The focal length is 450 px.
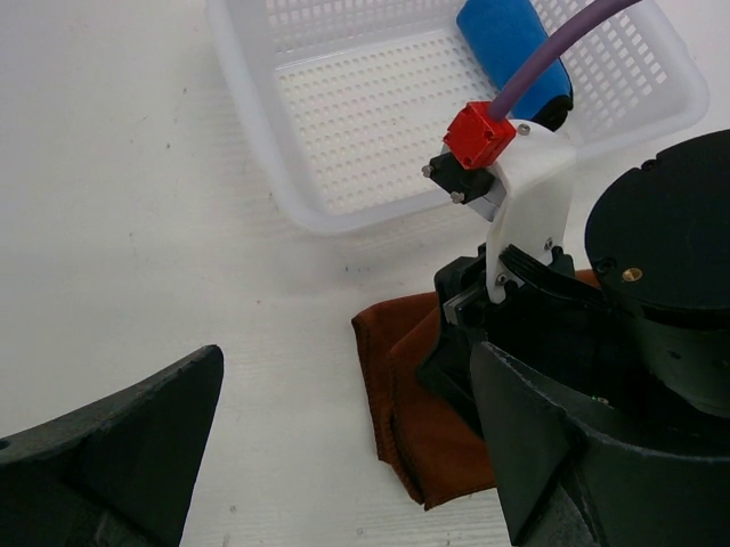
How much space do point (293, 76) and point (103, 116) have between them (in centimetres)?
17.9

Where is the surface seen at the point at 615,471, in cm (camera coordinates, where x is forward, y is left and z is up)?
(6.5, -3.6, -2.9)

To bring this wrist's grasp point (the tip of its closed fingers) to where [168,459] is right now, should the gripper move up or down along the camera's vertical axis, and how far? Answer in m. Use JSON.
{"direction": "down", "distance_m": 0.019}

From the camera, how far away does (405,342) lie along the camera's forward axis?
342mm

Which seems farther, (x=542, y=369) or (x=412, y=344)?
(x=412, y=344)

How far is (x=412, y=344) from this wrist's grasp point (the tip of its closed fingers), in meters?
0.198

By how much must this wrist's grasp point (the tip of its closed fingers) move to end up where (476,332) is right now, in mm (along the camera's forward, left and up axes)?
(44, -53, 1)

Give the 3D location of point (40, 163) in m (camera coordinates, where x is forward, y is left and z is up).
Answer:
(0.384, 0.290, 0.099)

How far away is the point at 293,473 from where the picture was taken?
327mm

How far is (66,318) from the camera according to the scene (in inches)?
13.59

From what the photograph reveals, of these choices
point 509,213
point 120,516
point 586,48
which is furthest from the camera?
point 586,48

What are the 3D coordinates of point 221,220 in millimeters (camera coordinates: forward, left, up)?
(383, 130, 49)

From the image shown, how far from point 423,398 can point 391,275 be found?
10.7cm

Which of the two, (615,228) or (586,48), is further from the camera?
(586,48)

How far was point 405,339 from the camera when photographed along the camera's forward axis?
13.57 inches

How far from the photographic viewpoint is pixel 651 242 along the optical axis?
10.7 cm

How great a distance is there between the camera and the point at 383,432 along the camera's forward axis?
0.333 m

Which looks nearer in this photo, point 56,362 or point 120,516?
point 120,516

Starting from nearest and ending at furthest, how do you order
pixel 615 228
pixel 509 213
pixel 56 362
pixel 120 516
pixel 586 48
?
1. pixel 120 516
2. pixel 615 228
3. pixel 509 213
4. pixel 56 362
5. pixel 586 48

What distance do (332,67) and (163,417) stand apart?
0.414m

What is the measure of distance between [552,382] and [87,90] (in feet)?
1.566

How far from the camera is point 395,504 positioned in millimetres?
327

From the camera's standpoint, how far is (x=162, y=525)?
0.332ft

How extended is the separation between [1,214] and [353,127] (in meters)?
0.309

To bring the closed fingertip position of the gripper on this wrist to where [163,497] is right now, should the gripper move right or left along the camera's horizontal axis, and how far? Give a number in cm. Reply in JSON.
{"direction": "left", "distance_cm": 4.0}

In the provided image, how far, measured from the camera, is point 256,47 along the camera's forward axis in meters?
0.405

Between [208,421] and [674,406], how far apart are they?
6.02 inches
